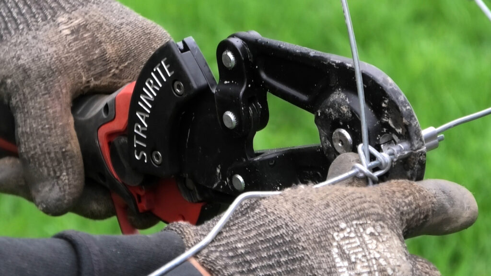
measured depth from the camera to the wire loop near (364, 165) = 43.5cm.
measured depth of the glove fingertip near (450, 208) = 44.5cm.
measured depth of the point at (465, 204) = 45.0cm.
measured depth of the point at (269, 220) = 41.3cm.
